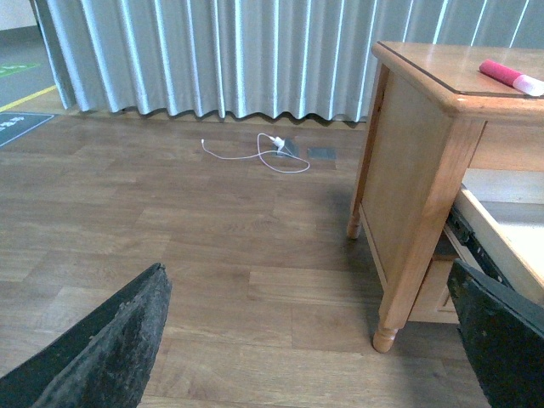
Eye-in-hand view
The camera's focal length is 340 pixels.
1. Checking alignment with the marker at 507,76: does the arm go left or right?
right
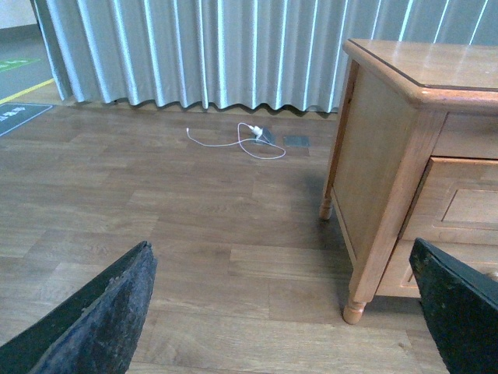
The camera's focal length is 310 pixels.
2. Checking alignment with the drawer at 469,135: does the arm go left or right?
right
